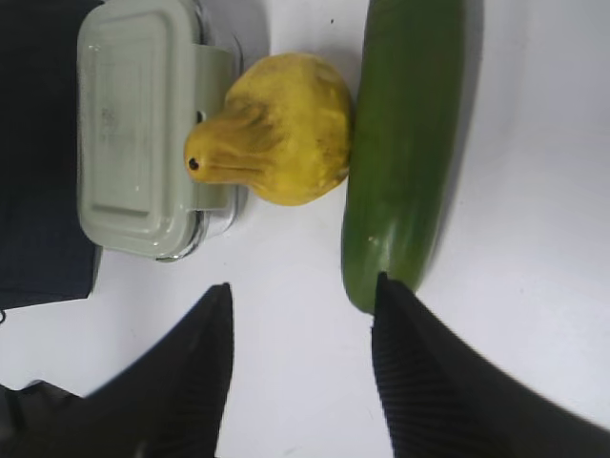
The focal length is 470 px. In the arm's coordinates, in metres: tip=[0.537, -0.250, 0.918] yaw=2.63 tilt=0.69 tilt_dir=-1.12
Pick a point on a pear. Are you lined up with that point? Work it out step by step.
Pear: at (277, 130)
Spot straight below the gripper: (427, 259)
Error right in the picture ≈ -0.056 m
Error up in the picture ≈ 0.056 m
Picture right, in the arm's axes = (cos(yaw), sin(yaw)) = (cos(2.63), sin(2.63)) = (-0.872, 0.490)
Picture up, in the arm's axes = (-sin(yaw), cos(yaw)) = (-0.490, -0.872)
Move = error right × picture right + error up × picture up = -0.056 × (-0.872, 0.490) + 0.056 × (-0.490, -0.872) = (0.021, -0.076) m
Goal = tip + move = (0.537, -0.250) + (0.021, -0.076) = (0.558, -0.326) m
Length of the move = √(0.021² + (-0.076)²) = 0.079 m
Lined up (within 0.02 m)? 0.079 ≥ 0.02, so no
